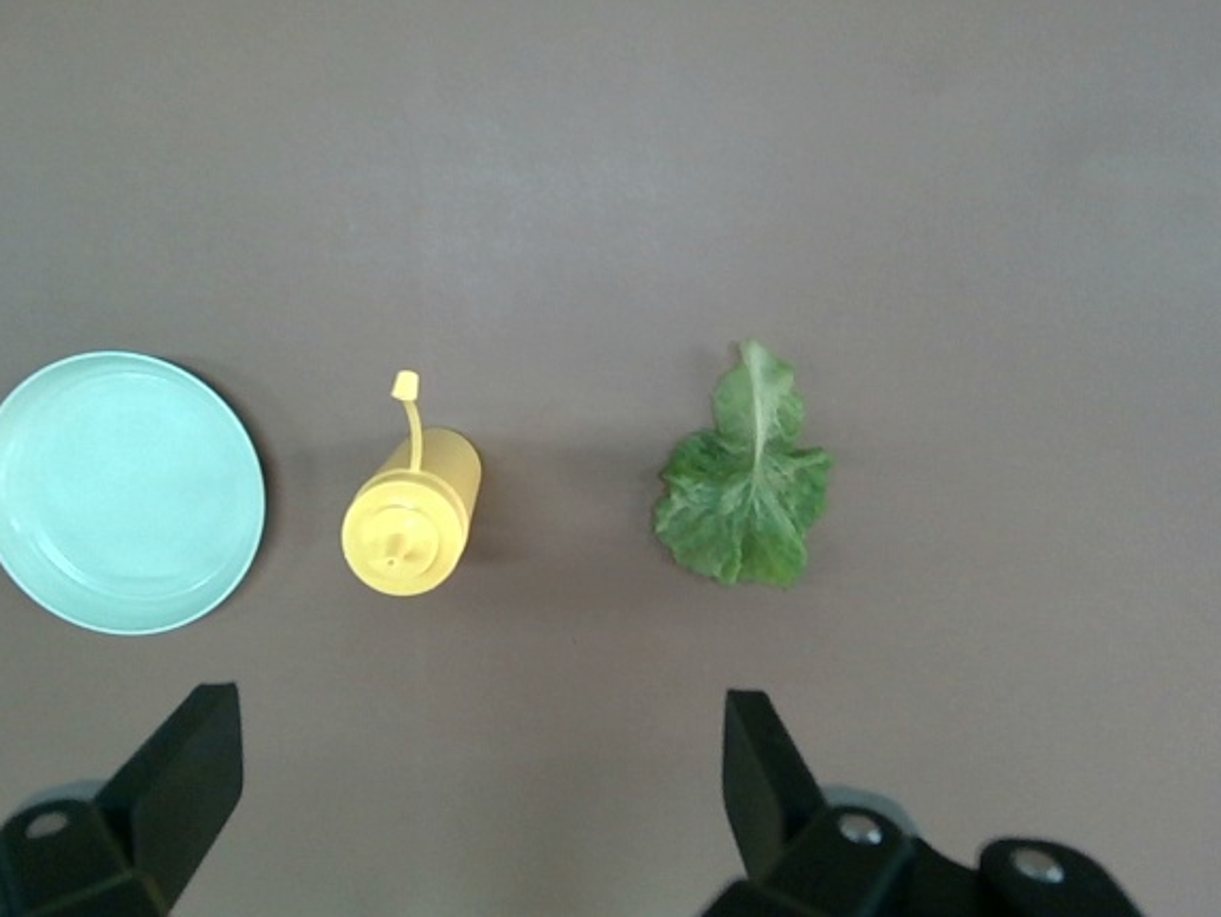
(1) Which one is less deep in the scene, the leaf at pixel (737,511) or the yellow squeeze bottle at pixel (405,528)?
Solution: Checking the leaf at pixel (737,511) against the yellow squeeze bottle at pixel (405,528), the one with less depth is the yellow squeeze bottle.
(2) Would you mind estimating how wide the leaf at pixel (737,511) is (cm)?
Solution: The breadth of the leaf at pixel (737,511) is about 10.9 centimetres.
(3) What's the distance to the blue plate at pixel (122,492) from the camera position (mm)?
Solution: The blue plate at pixel (122,492) lies at roughly 579 millimetres from the camera.
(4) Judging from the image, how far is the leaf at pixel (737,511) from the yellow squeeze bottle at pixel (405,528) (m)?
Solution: The yellow squeeze bottle at pixel (405,528) lies at a distance from the leaf at pixel (737,511) of about 0.255 metres.
